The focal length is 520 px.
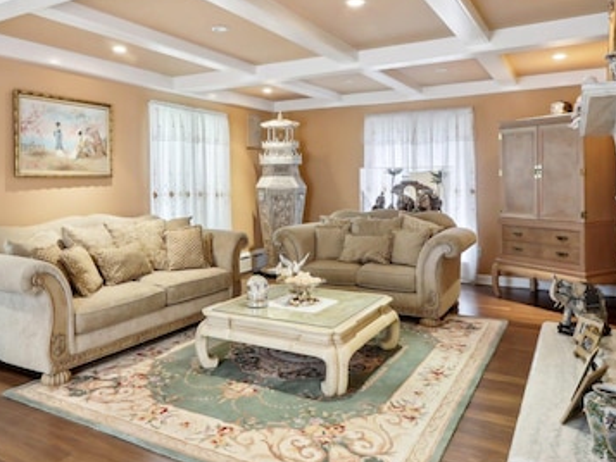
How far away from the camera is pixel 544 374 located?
9.62 ft

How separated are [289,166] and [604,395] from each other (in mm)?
4816

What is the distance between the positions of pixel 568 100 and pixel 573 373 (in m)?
3.82

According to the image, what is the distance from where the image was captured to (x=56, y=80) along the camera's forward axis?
14.2ft

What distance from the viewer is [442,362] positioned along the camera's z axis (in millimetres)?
3688

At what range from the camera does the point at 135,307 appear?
368 cm

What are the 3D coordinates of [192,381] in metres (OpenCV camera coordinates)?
(-0.74, 0.93, 3.30)

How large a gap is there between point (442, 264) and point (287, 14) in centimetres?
244

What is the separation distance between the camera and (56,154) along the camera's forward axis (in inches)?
170

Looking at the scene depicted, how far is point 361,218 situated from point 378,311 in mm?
1806

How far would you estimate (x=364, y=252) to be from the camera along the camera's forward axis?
196 inches

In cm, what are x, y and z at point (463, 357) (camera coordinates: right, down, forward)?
(106, 86, 379)

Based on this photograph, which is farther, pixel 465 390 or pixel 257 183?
pixel 257 183

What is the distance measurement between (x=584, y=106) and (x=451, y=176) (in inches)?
172

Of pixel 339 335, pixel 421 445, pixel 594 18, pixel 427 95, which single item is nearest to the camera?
pixel 421 445

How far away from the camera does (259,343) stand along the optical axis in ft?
10.6

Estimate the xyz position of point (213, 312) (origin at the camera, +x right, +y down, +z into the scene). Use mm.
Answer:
(-635, 529, 3426)

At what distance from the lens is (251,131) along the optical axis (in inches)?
276

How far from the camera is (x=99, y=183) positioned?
480 cm

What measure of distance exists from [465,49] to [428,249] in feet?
5.55

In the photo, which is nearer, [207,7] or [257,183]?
[207,7]

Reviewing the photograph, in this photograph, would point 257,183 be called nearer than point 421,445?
No

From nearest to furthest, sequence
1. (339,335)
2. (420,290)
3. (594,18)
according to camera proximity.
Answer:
1. (339,335)
2. (594,18)
3. (420,290)
